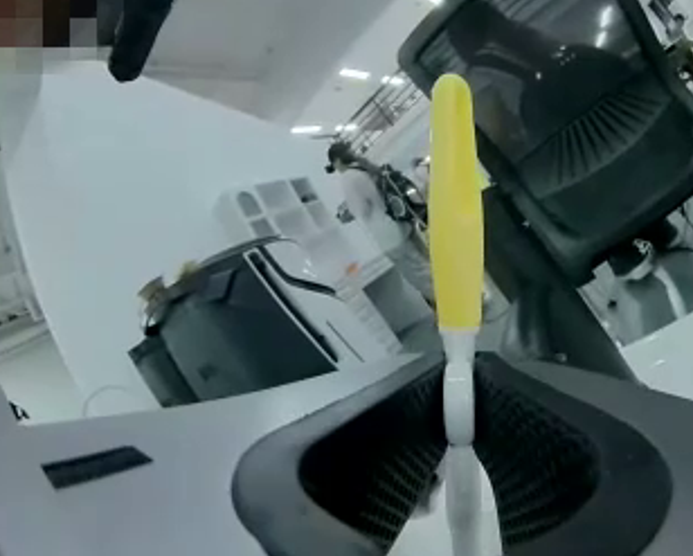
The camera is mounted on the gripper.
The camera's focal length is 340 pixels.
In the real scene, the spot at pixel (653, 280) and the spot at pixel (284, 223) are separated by 275.2 cm, point to point.
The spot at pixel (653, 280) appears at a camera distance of 89.1 cm.
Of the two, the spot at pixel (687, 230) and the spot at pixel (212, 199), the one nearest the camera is the spot at pixel (687, 230).
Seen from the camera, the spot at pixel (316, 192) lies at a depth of 355.2 cm.
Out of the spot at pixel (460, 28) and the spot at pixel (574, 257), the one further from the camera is the spot at pixel (574, 257).
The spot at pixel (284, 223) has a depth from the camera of 307.3 cm.
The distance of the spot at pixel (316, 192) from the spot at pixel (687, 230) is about 321.9 cm.
